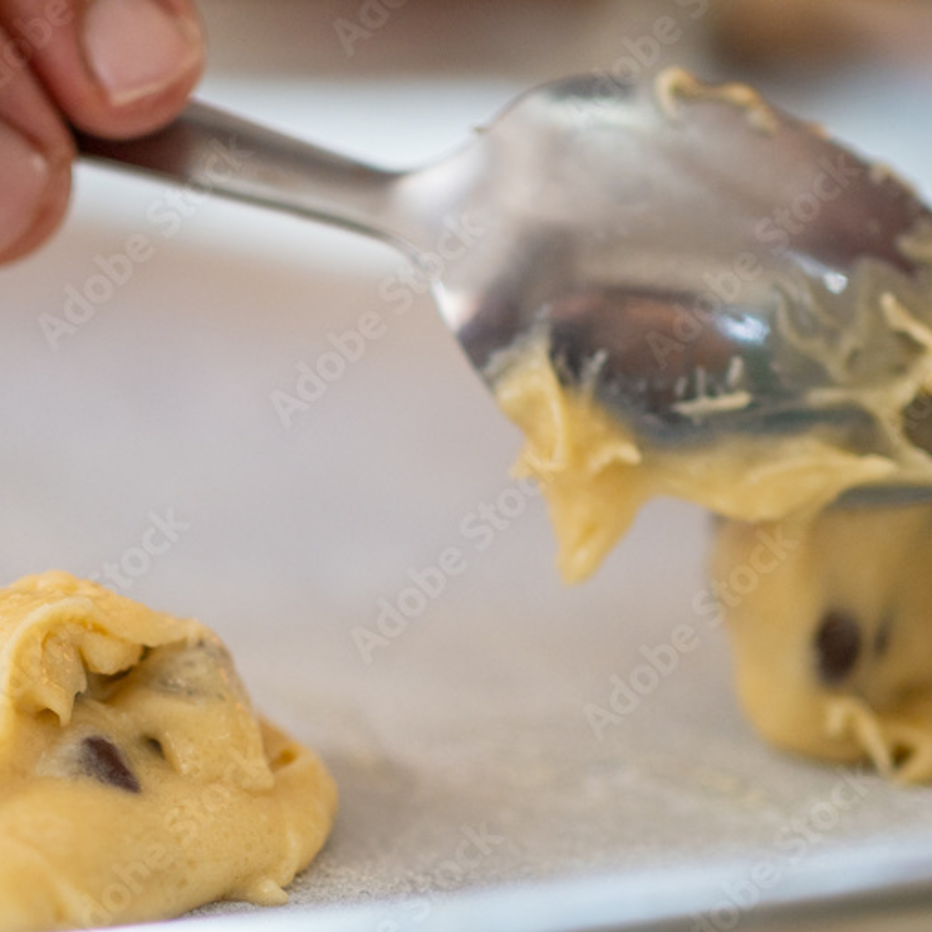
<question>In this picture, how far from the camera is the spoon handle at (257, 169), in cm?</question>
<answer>25.8</answer>
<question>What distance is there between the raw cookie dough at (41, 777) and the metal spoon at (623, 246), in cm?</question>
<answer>8.2</answer>
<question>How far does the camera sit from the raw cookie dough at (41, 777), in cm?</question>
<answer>22.2</answer>
